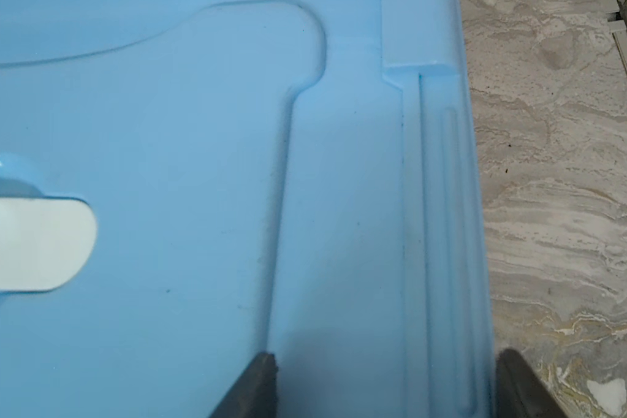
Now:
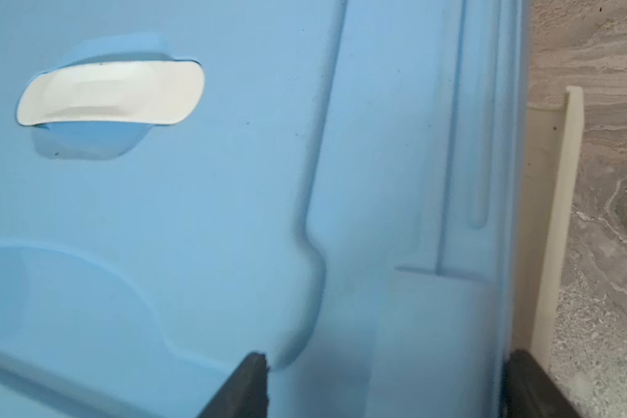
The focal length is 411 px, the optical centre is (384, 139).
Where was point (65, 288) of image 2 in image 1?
out of view
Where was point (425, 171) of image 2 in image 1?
moved
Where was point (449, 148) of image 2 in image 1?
moved
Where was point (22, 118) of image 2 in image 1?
out of view
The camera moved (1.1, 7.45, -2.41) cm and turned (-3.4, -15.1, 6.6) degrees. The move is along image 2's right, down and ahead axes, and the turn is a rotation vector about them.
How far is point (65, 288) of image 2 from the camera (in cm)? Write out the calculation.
Same point in image 1: out of view, so can't triangulate
Depth ≈ 14.2 cm
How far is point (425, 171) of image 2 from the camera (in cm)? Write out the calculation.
Same point in image 1: it moved, so can't triangulate
Depth ≈ 10.5 cm
